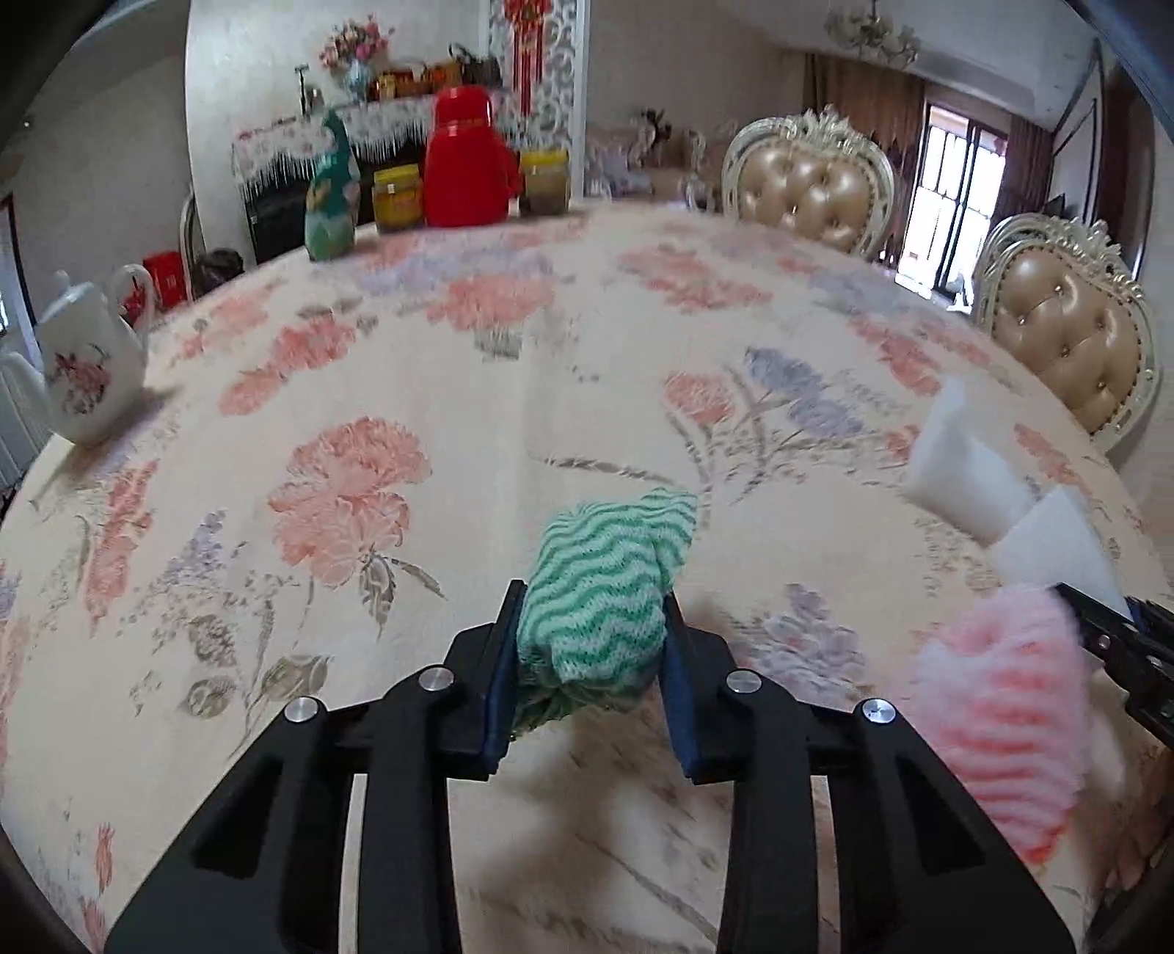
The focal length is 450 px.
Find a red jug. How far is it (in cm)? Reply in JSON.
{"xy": [470, 162], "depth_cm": 53.5}
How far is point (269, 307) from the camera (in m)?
0.40
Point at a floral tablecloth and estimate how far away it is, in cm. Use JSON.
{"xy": [441, 368], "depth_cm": 28.5}
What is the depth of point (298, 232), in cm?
155.6
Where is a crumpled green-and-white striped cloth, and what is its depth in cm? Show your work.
Position in the image: (602, 580)
Edges: (525, 595), (665, 633)
Apparent size = √((665 − 525)² + (633 − 595)²) = 145 px
Physical size ≈ 3.3 cm
Depth = focal length × physical size / apparent size = 450 × 3.3 / 145 = 10.2 cm
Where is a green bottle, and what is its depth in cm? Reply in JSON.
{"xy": [331, 206], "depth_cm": 47.4}
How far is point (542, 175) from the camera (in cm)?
60.1
